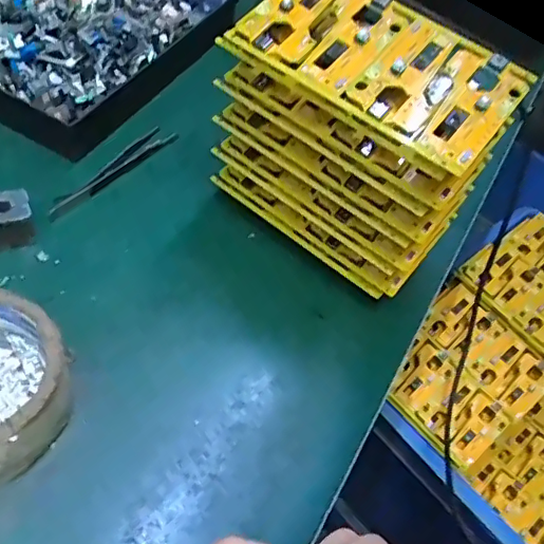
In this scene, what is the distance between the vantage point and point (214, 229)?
1.317 ft

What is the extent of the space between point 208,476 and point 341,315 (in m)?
0.13

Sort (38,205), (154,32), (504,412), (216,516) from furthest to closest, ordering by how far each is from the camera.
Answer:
(504,412)
(154,32)
(38,205)
(216,516)

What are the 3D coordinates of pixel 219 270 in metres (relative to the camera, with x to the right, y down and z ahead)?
(-0.035, -0.001, 0.384)

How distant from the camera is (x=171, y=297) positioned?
1.199ft

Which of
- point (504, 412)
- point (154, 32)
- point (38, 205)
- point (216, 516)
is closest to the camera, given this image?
point (216, 516)

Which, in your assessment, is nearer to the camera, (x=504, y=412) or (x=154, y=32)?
(x=154, y=32)

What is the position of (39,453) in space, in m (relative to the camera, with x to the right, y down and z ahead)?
(-0.116, 0.091, 0.295)

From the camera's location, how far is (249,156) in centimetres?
37.1

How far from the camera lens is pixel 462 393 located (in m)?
0.62

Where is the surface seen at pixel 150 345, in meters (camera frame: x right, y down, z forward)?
(-0.070, 0.043, 0.341)

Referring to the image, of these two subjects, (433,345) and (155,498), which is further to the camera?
(433,345)

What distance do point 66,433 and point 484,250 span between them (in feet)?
1.72

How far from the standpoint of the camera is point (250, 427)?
0.32 metres

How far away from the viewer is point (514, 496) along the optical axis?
0.66 metres

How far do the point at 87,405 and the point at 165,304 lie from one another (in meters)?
0.07

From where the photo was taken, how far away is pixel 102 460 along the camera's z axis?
301 mm

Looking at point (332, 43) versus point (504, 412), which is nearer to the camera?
point (332, 43)

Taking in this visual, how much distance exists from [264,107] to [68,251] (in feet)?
0.51

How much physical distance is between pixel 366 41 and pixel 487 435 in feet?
1.44

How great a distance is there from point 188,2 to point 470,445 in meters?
0.50

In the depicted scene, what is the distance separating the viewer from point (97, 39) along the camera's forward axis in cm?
44.7

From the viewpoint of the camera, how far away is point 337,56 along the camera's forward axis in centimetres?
29.9
